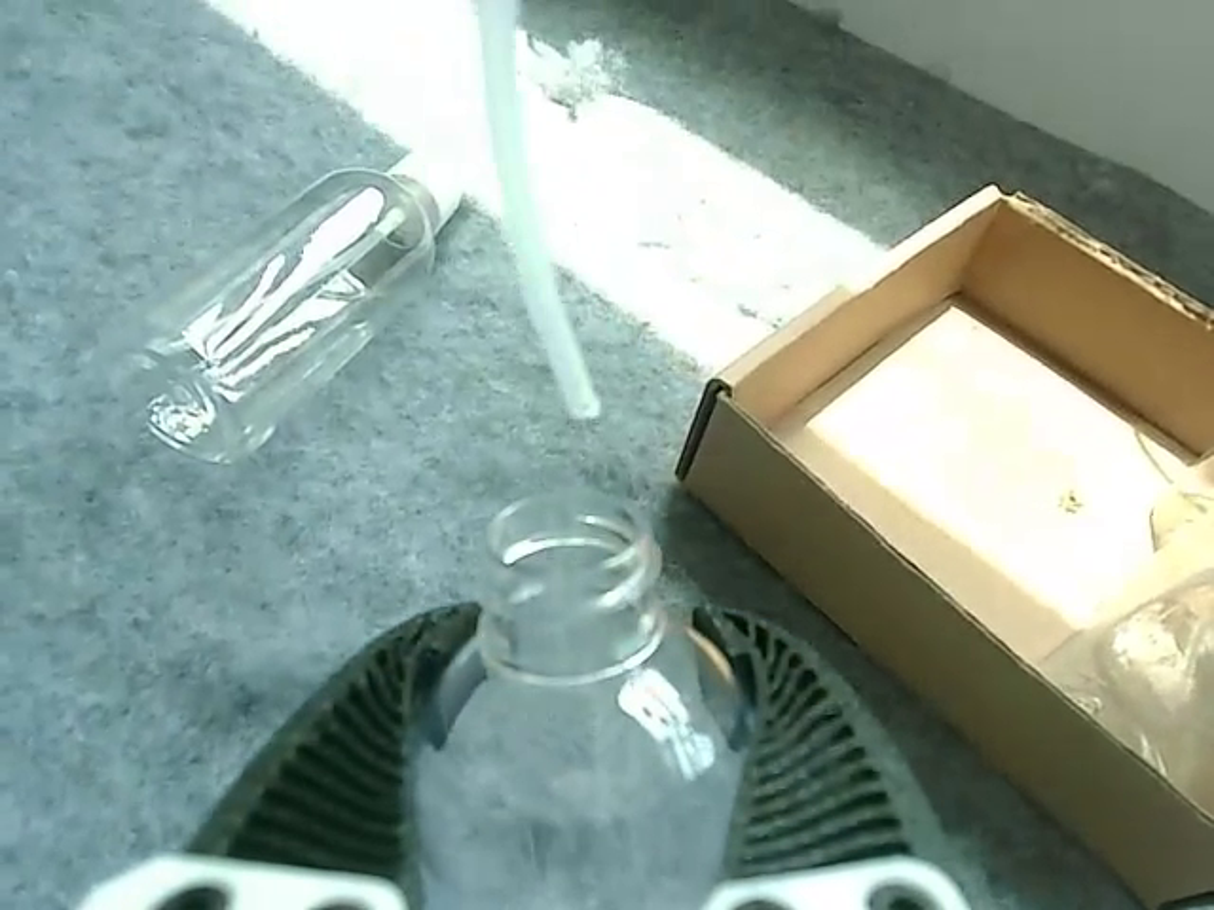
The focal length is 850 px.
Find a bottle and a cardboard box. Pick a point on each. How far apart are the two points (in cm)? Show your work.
Bottle: pixel (279, 313), depth ≈ 22.1 cm
Cardboard box: pixel (951, 450), depth ≈ 26.5 cm
Difference across the image ≈ 19.3 cm
Depth difference = 26.5 - 22.1 = 4.4 cm
Total distance = sqrt(difference across the image^2 + depth difference^2) = sqrt(19.3^2 + 4.4^2) = 19.8 cm
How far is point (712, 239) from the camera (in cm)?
31.2
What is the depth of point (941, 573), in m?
0.236
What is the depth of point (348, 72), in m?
0.337
